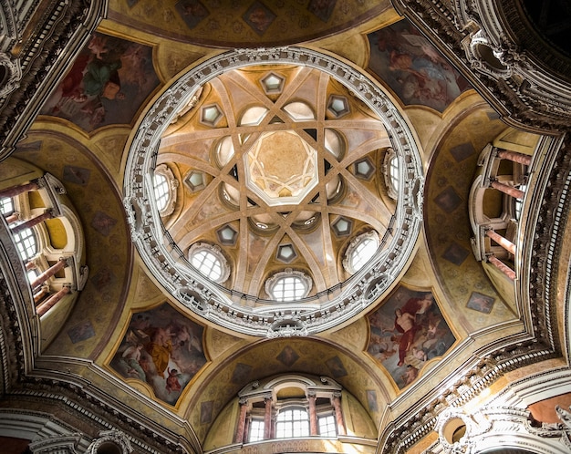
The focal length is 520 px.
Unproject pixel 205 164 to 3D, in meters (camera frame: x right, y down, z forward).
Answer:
(-3.94, -3.08, 25.70)

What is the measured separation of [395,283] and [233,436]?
26.6ft

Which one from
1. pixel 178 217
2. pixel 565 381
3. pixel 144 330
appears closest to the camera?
pixel 565 381

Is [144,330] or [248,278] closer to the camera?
[144,330]

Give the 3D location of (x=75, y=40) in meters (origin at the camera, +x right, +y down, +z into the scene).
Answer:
(-5.02, -4.46, 12.44)

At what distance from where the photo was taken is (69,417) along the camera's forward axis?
15.0 meters

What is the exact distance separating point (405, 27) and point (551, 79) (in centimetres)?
658

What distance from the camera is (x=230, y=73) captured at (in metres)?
23.3

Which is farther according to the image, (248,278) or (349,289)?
(248,278)

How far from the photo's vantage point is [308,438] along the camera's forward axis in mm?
17531

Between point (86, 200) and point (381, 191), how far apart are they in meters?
13.3

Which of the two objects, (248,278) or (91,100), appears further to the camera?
(248,278)

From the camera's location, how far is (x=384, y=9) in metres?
15.3

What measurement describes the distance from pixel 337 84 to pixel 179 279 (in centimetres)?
1094

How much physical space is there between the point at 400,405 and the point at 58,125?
14167mm

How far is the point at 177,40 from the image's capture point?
54.2ft

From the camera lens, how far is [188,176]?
2548 centimetres

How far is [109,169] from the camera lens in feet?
59.0

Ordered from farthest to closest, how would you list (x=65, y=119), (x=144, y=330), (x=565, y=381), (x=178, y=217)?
1. (x=178, y=217)
2. (x=144, y=330)
3. (x=65, y=119)
4. (x=565, y=381)

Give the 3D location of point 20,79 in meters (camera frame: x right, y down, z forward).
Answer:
(-5.61, -3.12, 11.02)

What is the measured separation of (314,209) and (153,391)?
1265cm

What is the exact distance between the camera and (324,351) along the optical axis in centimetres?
2067

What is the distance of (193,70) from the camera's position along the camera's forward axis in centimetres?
1758
